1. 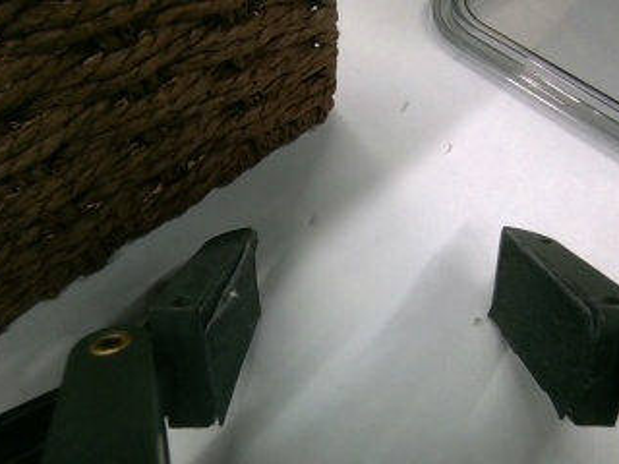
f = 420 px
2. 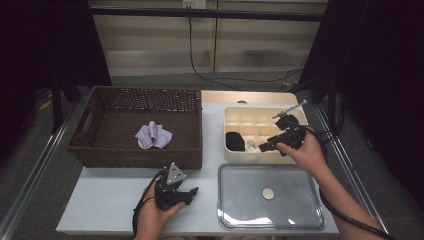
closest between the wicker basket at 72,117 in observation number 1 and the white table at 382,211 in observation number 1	the wicker basket
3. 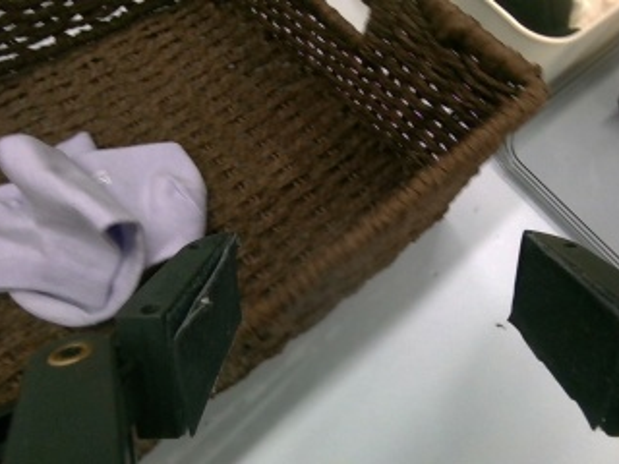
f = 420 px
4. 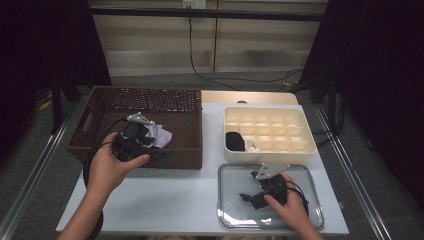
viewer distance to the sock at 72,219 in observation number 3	8 in
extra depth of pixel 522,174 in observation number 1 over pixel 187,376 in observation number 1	2 in
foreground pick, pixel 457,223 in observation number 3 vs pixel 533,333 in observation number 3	pixel 533,333 in observation number 3
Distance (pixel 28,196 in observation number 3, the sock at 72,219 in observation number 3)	1 in
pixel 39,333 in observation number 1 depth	4 in
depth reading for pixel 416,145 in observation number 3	10 in
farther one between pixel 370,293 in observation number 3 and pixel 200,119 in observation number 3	pixel 200,119 in observation number 3
